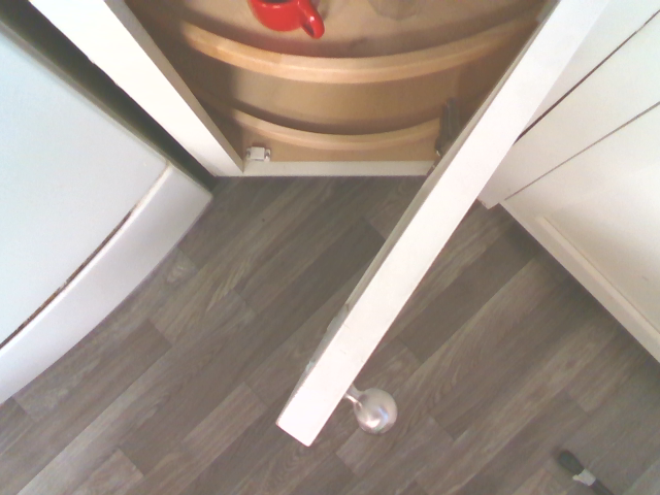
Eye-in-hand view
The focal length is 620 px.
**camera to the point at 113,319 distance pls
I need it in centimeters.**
The camera is 112.9cm from the point at 113,319.

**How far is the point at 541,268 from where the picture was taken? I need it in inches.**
About 43.9in.

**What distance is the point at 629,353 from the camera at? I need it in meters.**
Looks like 1.104m.

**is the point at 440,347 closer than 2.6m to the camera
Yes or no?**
yes

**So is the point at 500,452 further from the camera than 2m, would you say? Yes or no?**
no

